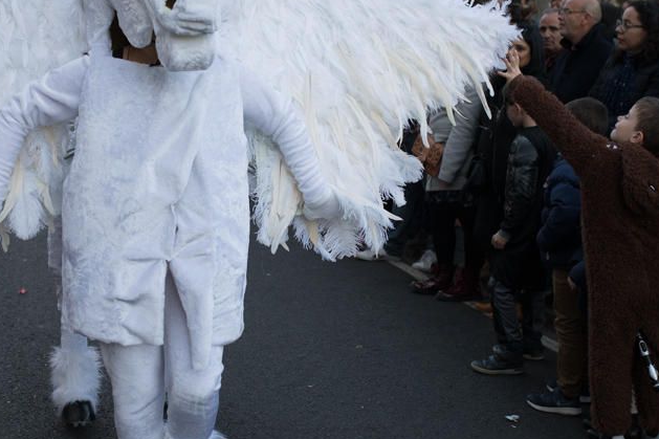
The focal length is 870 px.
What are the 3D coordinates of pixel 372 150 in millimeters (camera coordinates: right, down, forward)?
(162, -263, 3312)

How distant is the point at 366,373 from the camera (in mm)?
4867

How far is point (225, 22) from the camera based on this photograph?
310cm

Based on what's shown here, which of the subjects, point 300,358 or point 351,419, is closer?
point 351,419

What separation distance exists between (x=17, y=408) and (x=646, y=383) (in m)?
2.86

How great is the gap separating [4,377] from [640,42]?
3897 mm

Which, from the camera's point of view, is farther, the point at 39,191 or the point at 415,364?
the point at 415,364

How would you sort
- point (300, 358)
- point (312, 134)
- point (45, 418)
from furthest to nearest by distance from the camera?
point (300, 358) > point (45, 418) > point (312, 134)

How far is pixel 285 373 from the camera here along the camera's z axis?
4.78 metres

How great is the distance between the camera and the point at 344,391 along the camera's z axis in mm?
4591

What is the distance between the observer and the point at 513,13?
5031 mm

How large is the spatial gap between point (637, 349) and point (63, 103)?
2.51 meters

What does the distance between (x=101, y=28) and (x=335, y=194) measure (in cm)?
102

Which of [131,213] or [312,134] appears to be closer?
[131,213]

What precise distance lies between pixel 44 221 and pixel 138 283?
2.00 ft

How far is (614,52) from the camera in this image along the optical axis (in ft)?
17.0

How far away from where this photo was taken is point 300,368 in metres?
4.87

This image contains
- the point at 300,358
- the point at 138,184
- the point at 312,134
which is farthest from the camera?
the point at 300,358

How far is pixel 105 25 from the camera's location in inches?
109

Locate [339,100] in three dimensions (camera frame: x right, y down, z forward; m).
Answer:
(0.04, -0.45, 3.26)

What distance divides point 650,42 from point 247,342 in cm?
286

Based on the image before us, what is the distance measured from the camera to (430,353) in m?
5.25

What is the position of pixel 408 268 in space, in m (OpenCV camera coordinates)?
(0.66, 0.41, 7.40)
